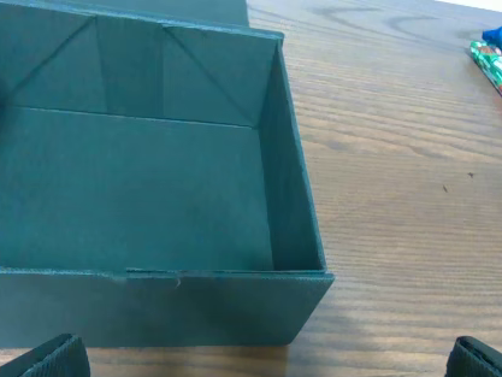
Measured at the fingertips, my distance to the box at (96, 210) is 18 centimetres.
